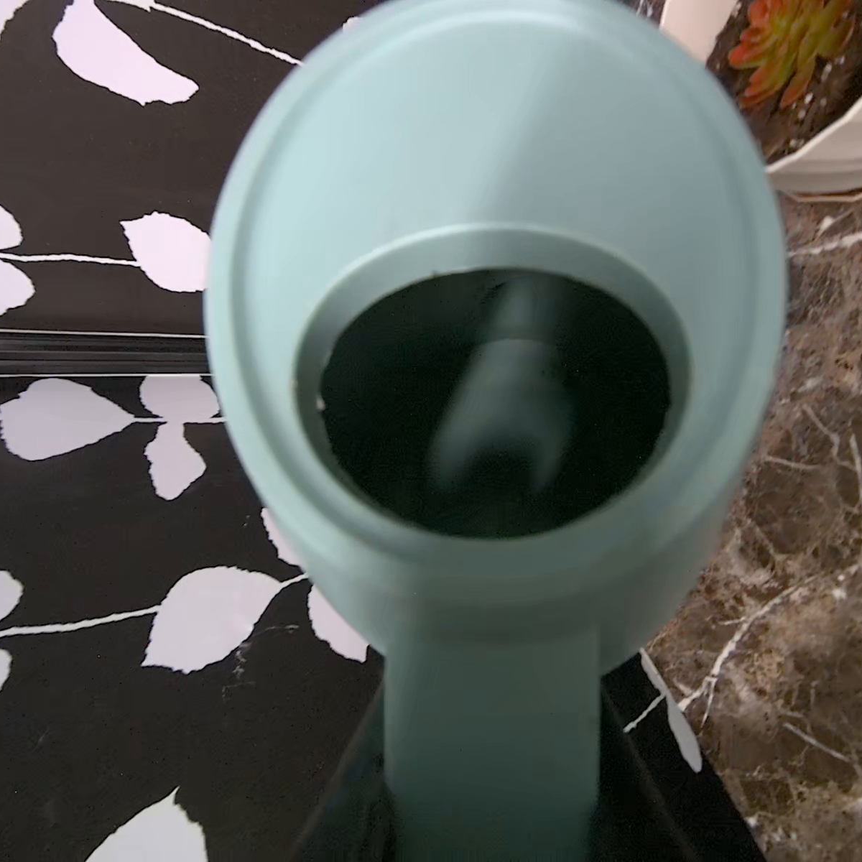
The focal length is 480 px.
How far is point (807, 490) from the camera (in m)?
0.34
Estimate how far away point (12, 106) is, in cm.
37.9
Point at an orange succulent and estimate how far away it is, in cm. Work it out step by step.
Pixel: (794, 34)
Edge pixels: (728, 54), (837, 54)
Span in the image = 837 - 728 = 109 px
Physical span ~ 5.2 cm
Depth = focal length * physical span / span in the image = 480 * 5.2 / 109 = 22.9 cm
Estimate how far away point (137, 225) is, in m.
0.47
